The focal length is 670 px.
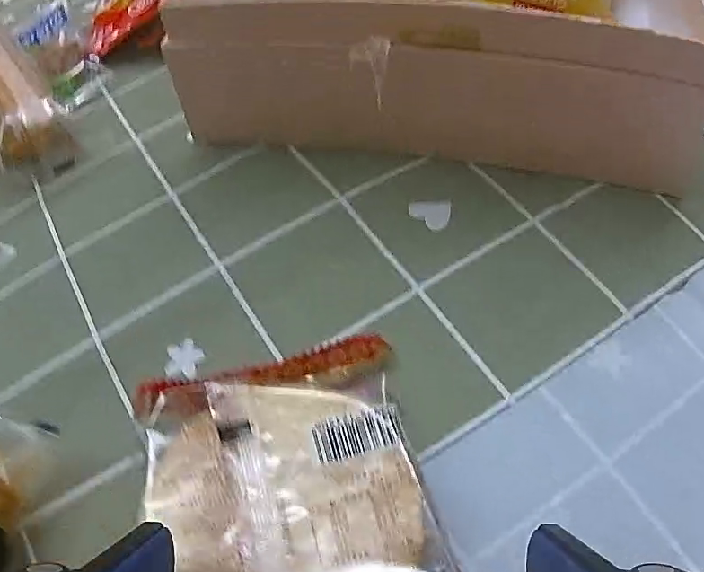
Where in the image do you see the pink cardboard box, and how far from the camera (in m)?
(429, 83), 0.225 m

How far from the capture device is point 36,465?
19.4cm

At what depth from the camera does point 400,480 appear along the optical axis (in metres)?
0.147

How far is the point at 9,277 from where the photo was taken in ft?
0.807

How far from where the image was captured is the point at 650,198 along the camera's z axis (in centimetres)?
23.4

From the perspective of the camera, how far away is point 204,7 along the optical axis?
0.729 feet

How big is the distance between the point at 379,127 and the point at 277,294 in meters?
0.075

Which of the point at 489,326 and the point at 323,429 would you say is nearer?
the point at 323,429

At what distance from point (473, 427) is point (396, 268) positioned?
6.2cm

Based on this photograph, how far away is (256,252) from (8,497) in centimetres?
11.7

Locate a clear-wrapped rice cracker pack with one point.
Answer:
(290, 514)

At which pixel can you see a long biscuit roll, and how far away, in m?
[8,88], 0.280 m

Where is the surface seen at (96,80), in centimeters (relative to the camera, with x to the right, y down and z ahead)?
(-13.2, -11.1, 32.5)

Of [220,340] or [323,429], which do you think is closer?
[323,429]

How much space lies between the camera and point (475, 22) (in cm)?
20.2

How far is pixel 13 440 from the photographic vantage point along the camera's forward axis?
0.200 m

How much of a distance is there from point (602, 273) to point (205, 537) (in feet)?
0.498

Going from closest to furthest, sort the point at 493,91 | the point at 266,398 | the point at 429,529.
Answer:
the point at 429,529, the point at 266,398, the point at 493,91

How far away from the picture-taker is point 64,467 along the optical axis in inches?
7.57

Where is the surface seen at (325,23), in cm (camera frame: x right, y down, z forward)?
(-0.9, -9.0, 21.6)
